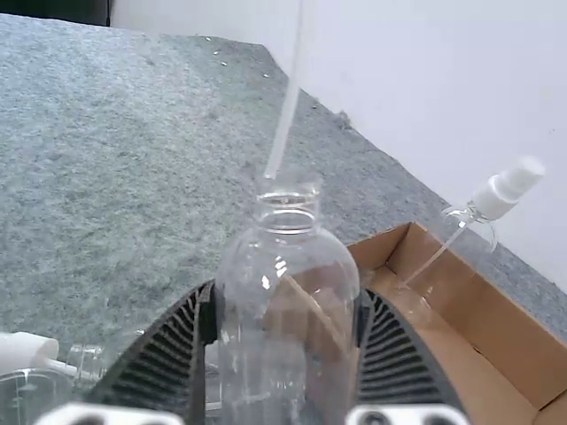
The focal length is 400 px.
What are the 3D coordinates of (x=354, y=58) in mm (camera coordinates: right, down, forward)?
(86, -211, 547)

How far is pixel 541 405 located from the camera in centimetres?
27.2

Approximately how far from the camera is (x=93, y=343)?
21.3cm

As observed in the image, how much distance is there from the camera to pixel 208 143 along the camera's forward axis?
415 mm

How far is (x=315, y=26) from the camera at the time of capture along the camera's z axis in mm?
582

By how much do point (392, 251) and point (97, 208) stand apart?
0.231 meters

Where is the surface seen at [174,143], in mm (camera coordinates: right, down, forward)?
(-115, -68, 392)

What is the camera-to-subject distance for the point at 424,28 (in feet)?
1.552

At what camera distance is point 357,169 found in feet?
1.600

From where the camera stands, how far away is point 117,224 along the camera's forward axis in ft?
0.940

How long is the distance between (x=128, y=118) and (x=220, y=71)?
20.9cm

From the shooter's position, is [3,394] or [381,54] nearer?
[3,394]

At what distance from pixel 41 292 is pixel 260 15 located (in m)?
0.571

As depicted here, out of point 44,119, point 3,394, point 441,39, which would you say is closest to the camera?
point 3,394

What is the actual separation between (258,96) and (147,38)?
175 millimetres

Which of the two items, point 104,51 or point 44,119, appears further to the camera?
point 104,51

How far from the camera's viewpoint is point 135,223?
0.294 m
